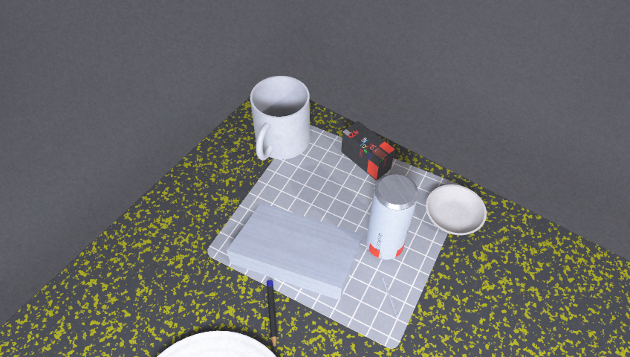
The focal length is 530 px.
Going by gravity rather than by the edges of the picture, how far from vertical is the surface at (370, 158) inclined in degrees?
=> 1°.
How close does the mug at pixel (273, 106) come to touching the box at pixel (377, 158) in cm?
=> 5 centimetres.
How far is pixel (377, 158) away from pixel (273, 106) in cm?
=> 20 centimetres.
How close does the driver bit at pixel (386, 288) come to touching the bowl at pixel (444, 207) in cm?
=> 11 centimetres.
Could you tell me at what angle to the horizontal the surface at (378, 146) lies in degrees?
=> 0°.
